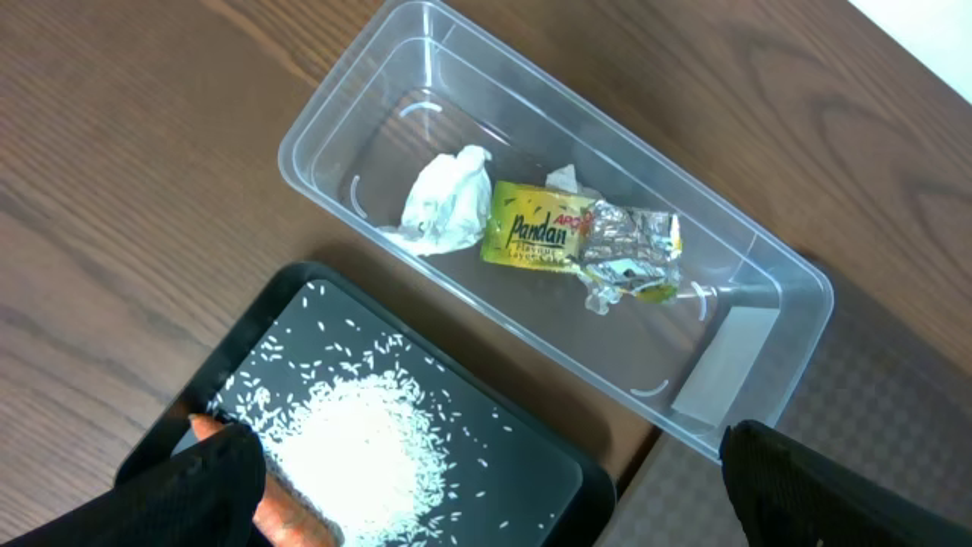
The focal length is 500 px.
- For this frame, decide whether the end effector is aligned with the white tissue at (447, 204) to within 1.1 inches. True or false?
- false
- Along the gripper's forward direction, how far do the fingertips have left to the white tissue at (447, 204)? (in inches)
- Looks like 9.5 inches.
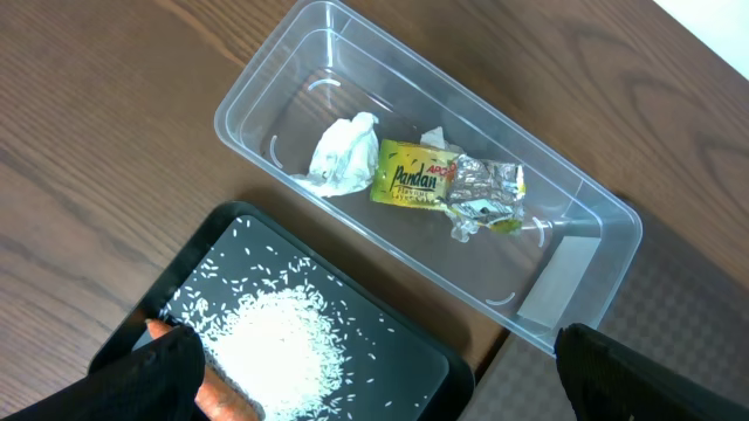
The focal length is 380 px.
- Along the gripper's forward direction, how far do the fingertips have left to the white tissue at (344, 157)? (in inches)
- Looks like 9.5 inches.
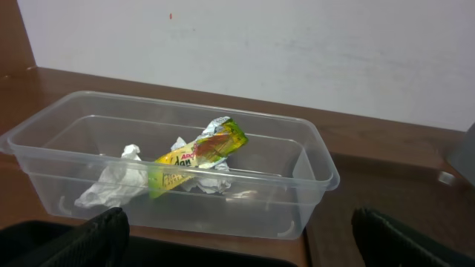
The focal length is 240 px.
- Along the gripper's forward direction, how far do the fingertips have left to the white tissue at (126, 180)? (in inches)
- Looks like 4.5 inches.
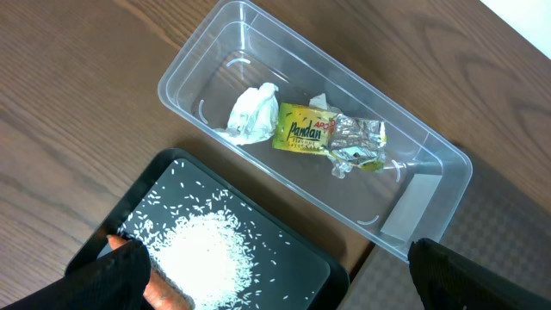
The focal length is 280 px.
- Along the gripper's forward direction, how far do the fingertips have left to the white tissue at (253, 115)? (in inches)
- Looks like 9.5 inches.
